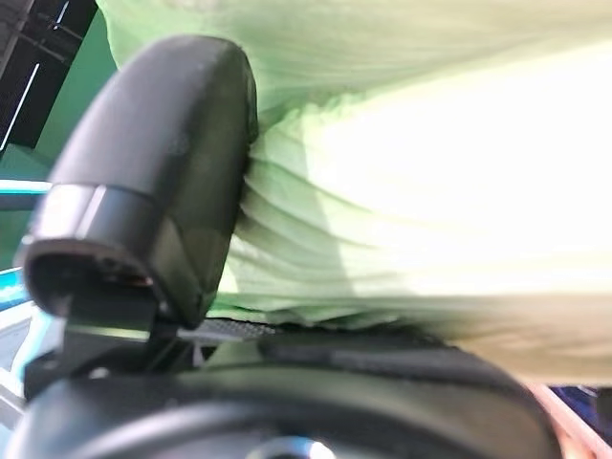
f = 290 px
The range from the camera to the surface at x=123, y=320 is 5 cm.
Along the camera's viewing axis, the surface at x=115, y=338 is 5 cm out.
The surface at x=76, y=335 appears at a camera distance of 5 cm.
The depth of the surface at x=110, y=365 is 5 cm.
